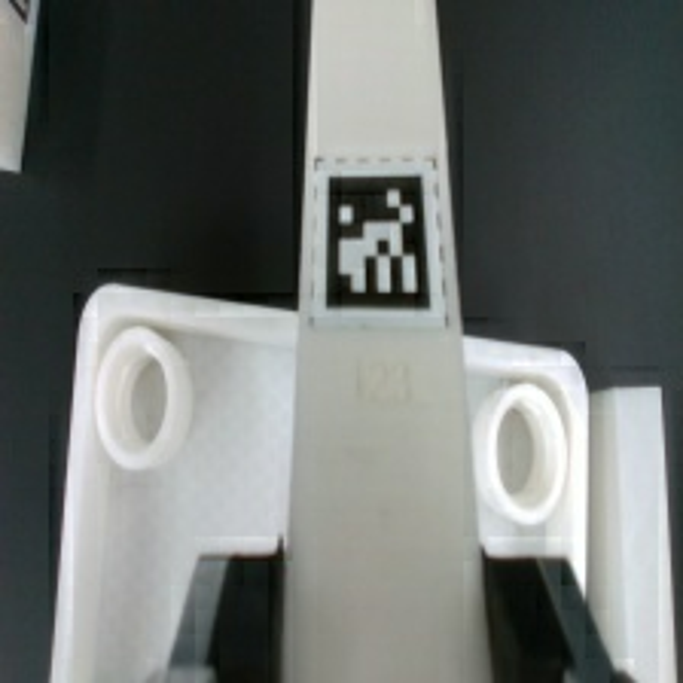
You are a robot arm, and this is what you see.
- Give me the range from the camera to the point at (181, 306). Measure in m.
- 0.216 m
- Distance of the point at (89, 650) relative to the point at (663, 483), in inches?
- 10.0 in
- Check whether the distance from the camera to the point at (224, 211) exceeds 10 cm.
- yes
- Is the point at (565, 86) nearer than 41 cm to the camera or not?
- yes
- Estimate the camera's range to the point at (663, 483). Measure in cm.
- 20.6 cm
